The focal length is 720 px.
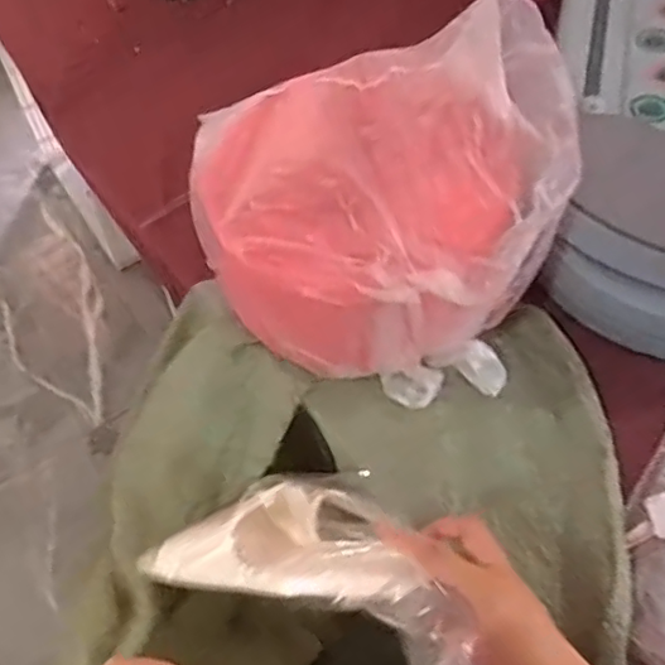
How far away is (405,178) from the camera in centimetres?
55.7

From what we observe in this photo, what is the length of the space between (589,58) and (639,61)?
5.0 cm

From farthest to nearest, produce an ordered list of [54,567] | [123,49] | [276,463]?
[54,567] → [123,49] → [276,463]

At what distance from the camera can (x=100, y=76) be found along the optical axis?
91.8 centimetres

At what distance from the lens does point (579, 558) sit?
1.803 feet

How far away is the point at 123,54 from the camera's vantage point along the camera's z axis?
3.076ft

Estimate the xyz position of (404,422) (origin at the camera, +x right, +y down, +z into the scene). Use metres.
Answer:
(0.059, 0.078, 0.616)

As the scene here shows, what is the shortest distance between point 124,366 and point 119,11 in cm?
65.2

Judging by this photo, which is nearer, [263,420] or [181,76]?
[263,420]

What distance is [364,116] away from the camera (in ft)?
2.08

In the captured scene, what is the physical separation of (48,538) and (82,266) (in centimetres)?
56.0

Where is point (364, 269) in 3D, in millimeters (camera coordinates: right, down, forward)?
(21, -45, 530)

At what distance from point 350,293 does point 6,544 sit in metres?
0.93

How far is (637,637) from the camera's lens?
1.677 ft

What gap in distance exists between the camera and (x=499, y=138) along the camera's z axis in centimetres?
53.3

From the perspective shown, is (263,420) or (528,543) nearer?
(528,543)

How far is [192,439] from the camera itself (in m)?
0.65

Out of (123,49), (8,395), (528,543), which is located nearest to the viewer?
(528,543)

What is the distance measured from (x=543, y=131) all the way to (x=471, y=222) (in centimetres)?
7.9

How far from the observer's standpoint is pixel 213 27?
0.99m

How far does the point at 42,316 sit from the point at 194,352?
846 mm

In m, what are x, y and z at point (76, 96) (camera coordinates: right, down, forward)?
(-0.322, -0.292, 0.881)

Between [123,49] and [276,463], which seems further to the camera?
[123,49]
